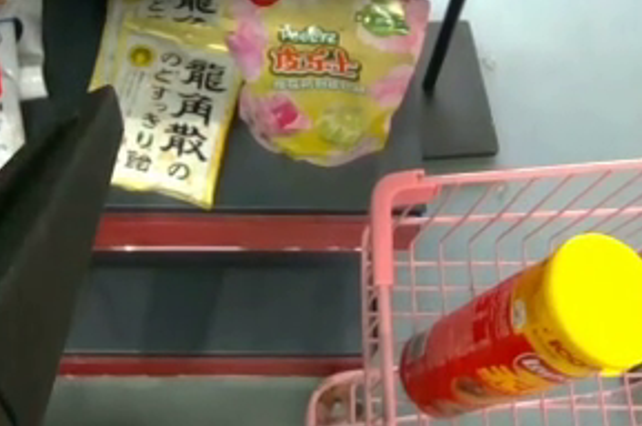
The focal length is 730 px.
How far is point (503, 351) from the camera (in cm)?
40.6
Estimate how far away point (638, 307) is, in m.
0.369
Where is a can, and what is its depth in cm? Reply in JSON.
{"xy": [563, 325], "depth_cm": 35.7}
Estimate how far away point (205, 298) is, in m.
1.055
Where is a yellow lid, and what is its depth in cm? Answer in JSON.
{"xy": [603, 300], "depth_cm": 36.7}
